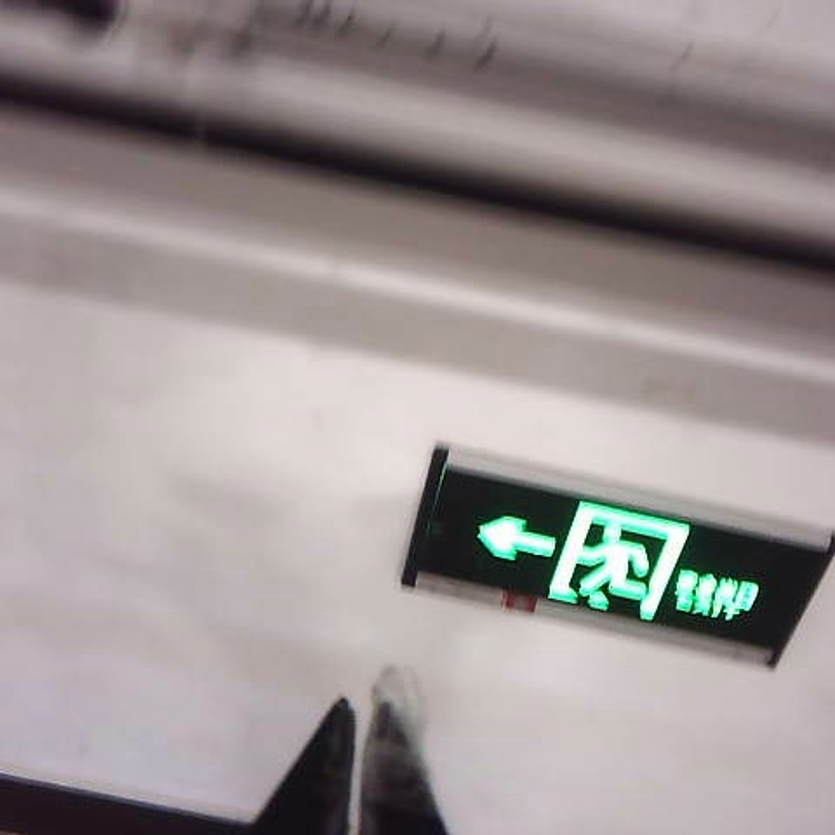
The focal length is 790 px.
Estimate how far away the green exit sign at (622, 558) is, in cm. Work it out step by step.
Real size ≈ 30.8 cm
Endpoints: (419, 514), (807, 599)
Size in the image = √((807 − 419)² + (599 − 514)²) = 397 px
Depth = focal length × real size / size in the image = 790 × 30.8 / 397 = 61.3 cm
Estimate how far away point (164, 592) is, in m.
0.671
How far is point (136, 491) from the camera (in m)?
0.634
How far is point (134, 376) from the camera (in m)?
0.594
